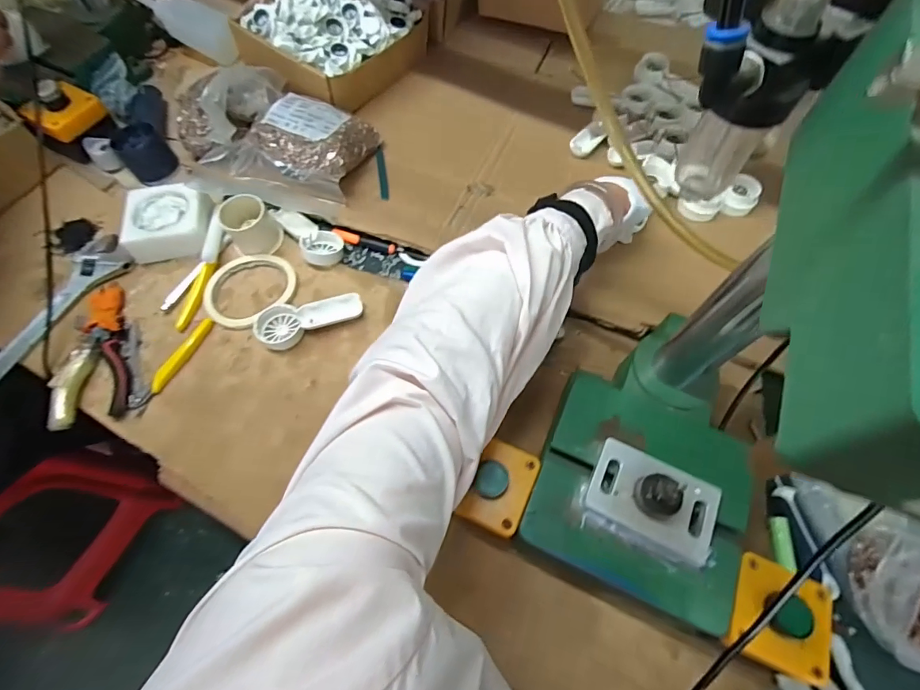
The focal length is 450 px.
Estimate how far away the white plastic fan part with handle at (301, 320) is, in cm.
48.5
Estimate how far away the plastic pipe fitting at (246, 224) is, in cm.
51.2
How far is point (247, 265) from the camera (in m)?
0.498
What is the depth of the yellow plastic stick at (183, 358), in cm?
47.4
